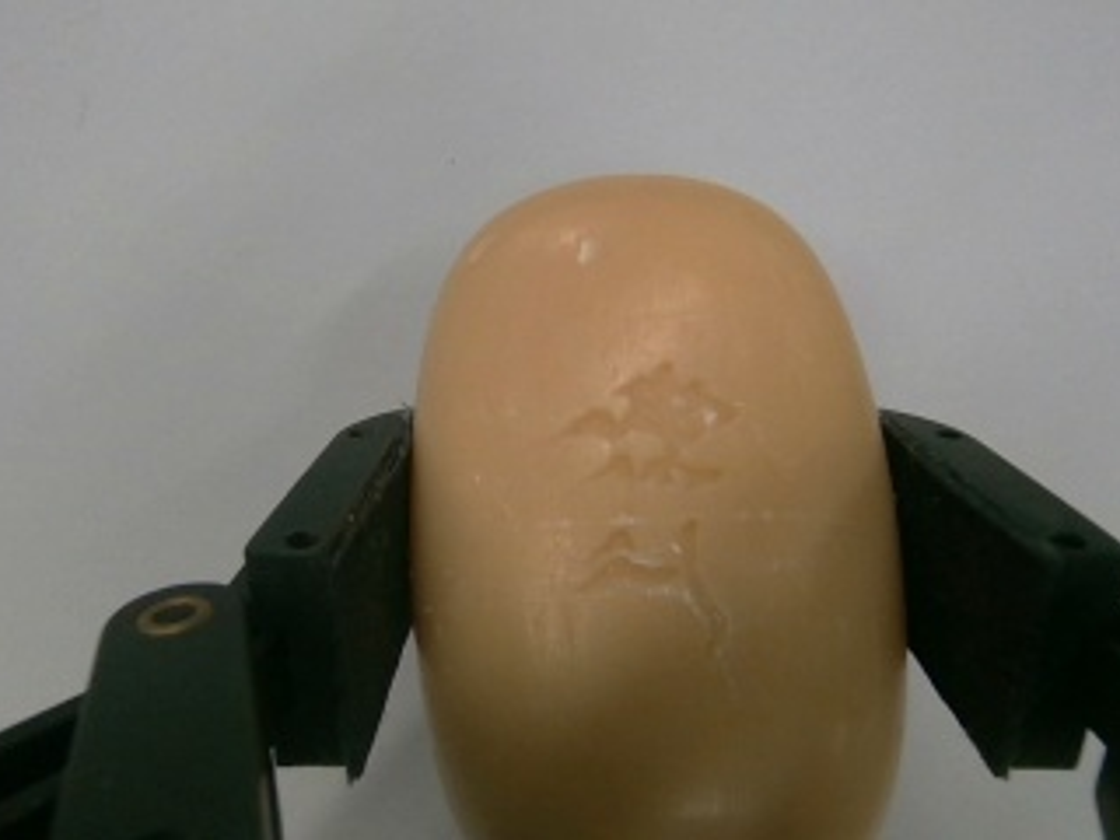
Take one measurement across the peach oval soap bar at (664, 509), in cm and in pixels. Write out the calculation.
Real span ≈ 5.2 cm
Opposite edges: (414, 509), (890, 509)
Apparent span = 890 − 414 = 476 px
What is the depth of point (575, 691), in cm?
7.3
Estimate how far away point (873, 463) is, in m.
0.084
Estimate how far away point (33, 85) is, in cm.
16.3
